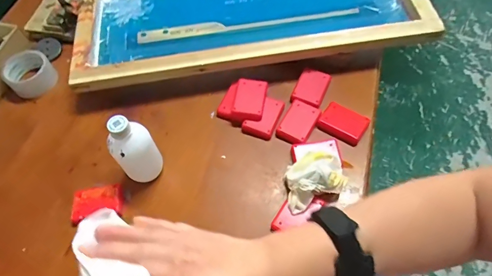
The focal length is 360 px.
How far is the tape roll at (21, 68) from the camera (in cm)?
73.9
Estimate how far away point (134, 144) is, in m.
0.54
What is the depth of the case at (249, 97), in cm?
67.1
